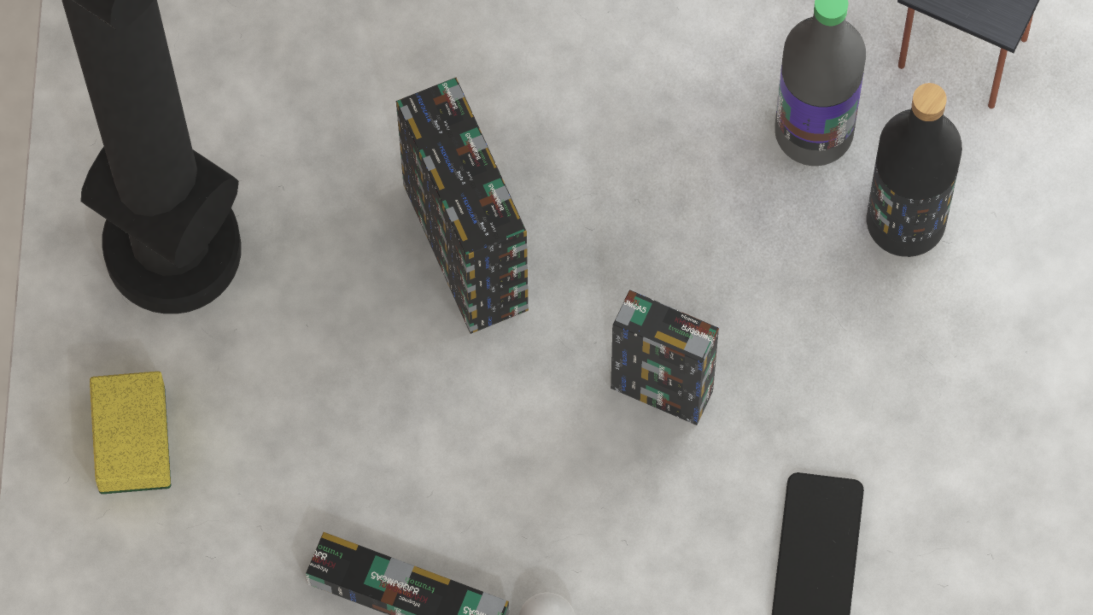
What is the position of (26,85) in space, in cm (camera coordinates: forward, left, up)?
(551.4, 61.1, 26.1)

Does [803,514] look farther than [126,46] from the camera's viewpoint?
Yes

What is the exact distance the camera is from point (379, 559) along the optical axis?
168.74 inches

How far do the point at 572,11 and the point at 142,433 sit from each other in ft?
1.952

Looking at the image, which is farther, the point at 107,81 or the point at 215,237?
the point at 215,237

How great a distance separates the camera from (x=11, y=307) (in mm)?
5420

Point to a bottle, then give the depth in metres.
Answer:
(914, 176), 4.242 metres

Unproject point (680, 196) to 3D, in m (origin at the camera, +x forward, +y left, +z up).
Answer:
(4.446, -0.128, 0.105)

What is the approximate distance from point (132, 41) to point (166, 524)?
2.101 ft

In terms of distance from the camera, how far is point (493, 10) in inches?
177.64

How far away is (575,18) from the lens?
14.793 ft

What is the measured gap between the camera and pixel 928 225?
4.353 m

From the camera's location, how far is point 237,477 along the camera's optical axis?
4.354m

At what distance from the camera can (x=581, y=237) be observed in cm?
443.3

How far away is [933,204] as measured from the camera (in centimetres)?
430.4

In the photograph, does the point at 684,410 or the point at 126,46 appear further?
the point at 684,410

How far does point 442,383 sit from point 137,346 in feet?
0.950

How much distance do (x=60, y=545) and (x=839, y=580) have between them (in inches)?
28.36
